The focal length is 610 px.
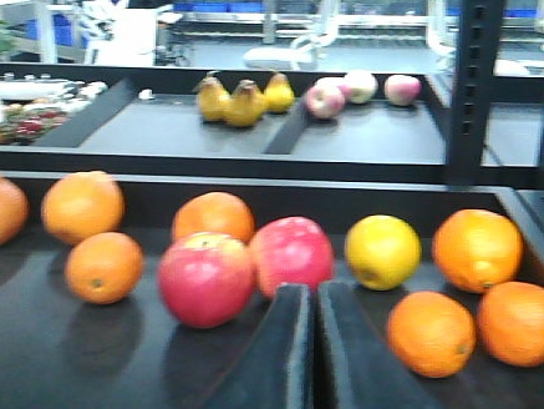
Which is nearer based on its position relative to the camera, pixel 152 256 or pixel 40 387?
pixel 40 387

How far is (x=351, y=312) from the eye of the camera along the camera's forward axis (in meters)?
0.103

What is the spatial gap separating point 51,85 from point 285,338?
59.33 inches

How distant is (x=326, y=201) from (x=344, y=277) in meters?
0.134

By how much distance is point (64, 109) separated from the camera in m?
1.374

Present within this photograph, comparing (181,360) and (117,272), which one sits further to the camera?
(117,272)

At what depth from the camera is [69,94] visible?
4.850 ft

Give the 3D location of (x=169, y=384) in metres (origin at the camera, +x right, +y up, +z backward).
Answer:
(-0.087, -0.154, -0.545)

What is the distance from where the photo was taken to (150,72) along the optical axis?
161.8cm

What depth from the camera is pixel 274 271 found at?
2.055 feet

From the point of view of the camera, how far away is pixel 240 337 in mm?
622

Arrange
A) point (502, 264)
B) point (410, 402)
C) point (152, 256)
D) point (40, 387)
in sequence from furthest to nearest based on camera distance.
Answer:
point (152, 256)
point (502, 264)
point (40, 387)
point (410, 402)

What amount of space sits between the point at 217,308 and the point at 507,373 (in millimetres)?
278

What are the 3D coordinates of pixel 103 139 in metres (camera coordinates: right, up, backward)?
(-0.338, 0.133, -1.261)

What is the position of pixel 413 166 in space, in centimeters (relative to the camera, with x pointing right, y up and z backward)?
(21.3, 5.7, -91.1)

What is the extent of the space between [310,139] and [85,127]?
0.462m

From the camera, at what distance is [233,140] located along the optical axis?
4.130ft

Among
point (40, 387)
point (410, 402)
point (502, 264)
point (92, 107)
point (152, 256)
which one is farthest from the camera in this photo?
point (92, 107)

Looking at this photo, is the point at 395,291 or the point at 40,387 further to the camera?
the point at 395,291

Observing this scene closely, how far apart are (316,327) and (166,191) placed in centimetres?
76.2

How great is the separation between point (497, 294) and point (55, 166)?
683 mm

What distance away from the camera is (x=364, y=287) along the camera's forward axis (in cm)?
71.1

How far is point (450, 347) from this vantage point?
53.0 cm
